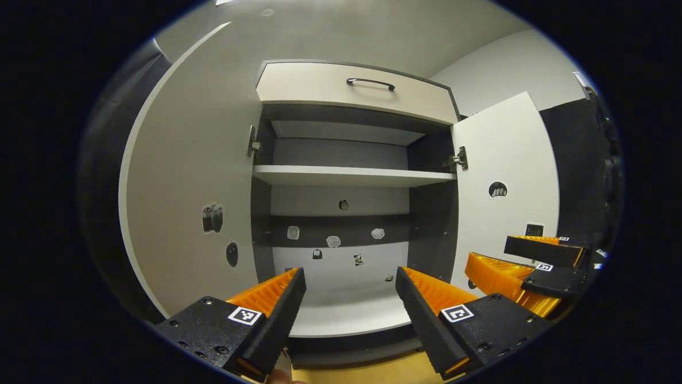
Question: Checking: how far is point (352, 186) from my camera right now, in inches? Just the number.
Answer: 23.3

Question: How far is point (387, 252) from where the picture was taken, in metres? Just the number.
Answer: 0.624

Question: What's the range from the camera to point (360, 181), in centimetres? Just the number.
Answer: 48.0

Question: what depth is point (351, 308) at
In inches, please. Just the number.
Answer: 19.7

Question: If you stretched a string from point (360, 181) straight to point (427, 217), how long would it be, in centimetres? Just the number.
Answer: 24.7

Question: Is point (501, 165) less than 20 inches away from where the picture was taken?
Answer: yep

